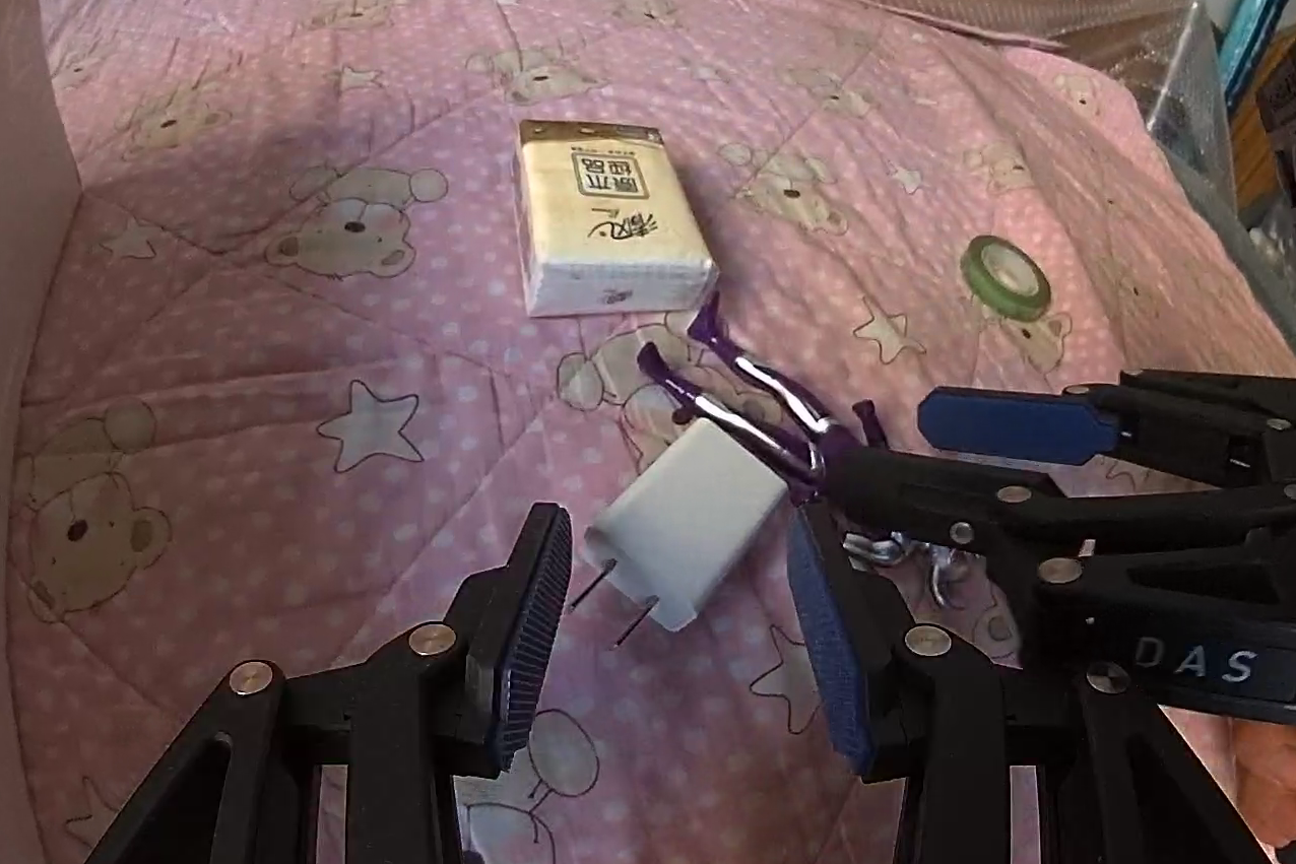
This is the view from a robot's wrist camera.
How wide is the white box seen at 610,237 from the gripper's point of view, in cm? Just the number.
5.3
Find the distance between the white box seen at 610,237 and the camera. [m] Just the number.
0.177
